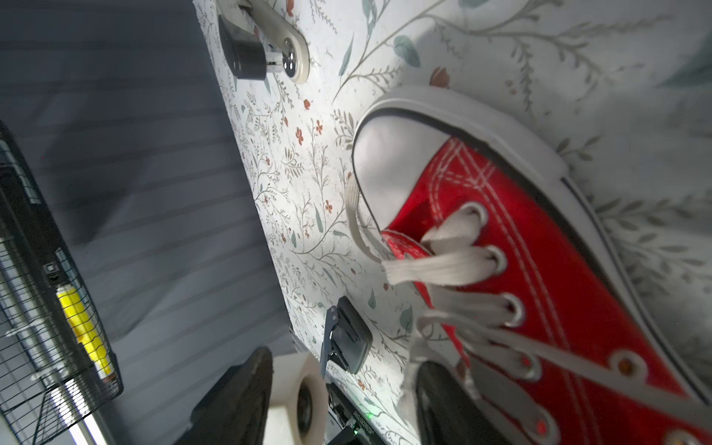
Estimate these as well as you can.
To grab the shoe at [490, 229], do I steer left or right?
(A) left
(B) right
B

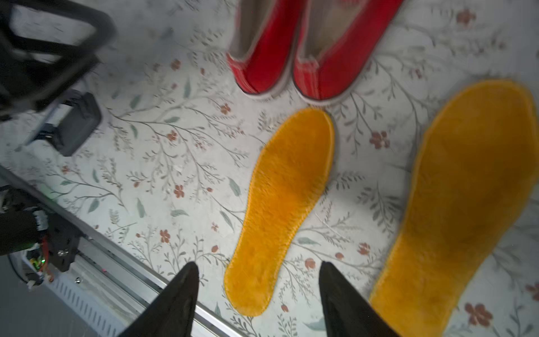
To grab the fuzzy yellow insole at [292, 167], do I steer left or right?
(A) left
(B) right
B

